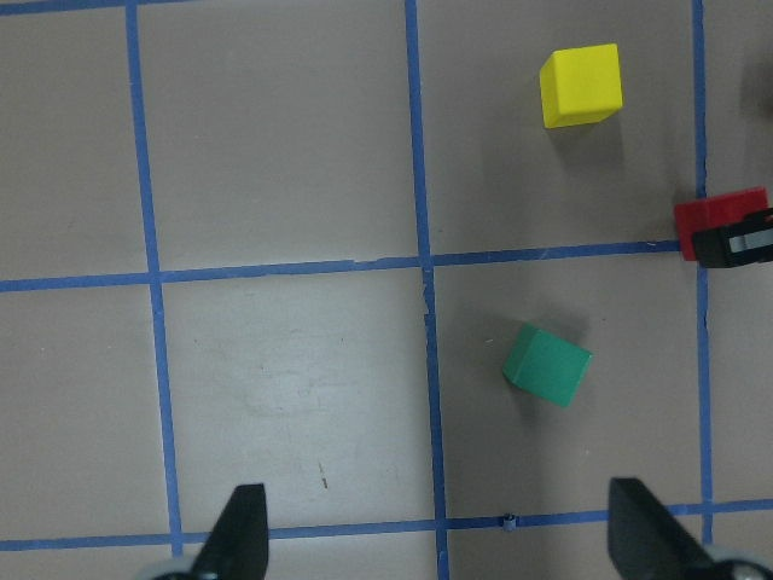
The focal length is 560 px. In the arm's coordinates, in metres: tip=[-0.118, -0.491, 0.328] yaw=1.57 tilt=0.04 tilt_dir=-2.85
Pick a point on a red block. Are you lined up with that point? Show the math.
Red block: at (720, 210)
Spot straight below the gripper: (408, 332)
Gap right in the image ≈ 0.244 m
Gap up in the image ≈ 0.101 m
Image right, in the arm's axes = (cos(yaw), sin(yaw)) = (cos(1.57), sin(1.57)) = (0.001, 1.000)
Image up, in the arm's axes = (-sin(yaw), cos(yaw)) = (-1.000, 0.001)
Move = gap right × image right + gap up × image up = 0.244 × (0.001, 1.000) + 0.101 × (-1.000, 0.001) = (-0.101, 0.244) m
Goal = tip + move = (-0.118, -0.491) + (-0.101, 0.244) = (-0.219, -0.247) m
Length of the move = √((-0.101)² + 0.244²) = 0.264 m
Lined up (within 0.02 m)? 0.264 ≥ 0.02, so no
